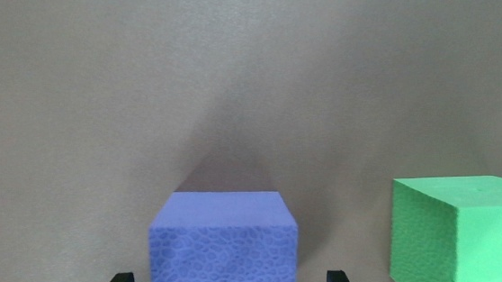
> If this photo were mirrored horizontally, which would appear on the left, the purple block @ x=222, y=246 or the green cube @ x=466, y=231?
the green cube
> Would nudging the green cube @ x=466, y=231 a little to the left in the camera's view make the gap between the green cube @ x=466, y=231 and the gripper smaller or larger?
smaller
